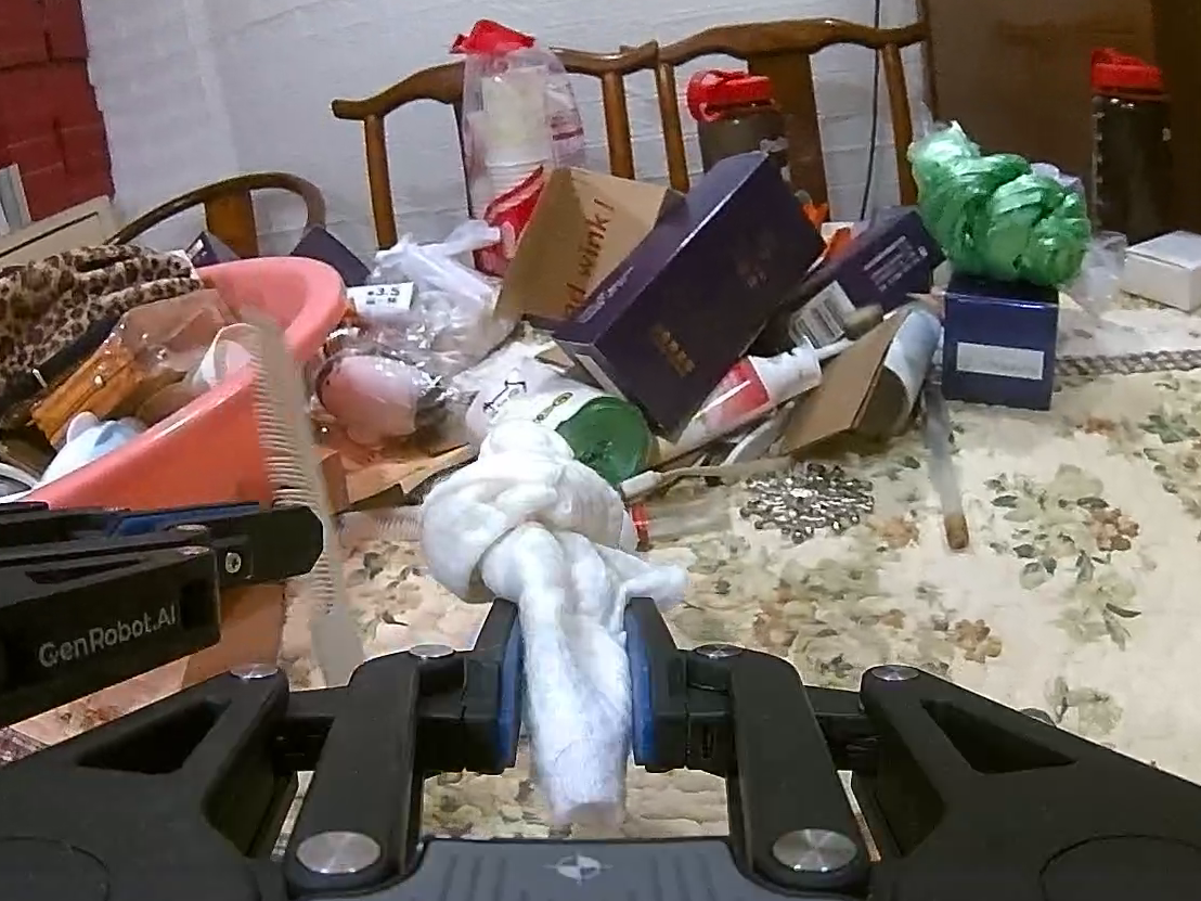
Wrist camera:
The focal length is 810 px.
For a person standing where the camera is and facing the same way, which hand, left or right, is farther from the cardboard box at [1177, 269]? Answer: left
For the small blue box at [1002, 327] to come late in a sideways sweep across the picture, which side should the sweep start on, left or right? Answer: left
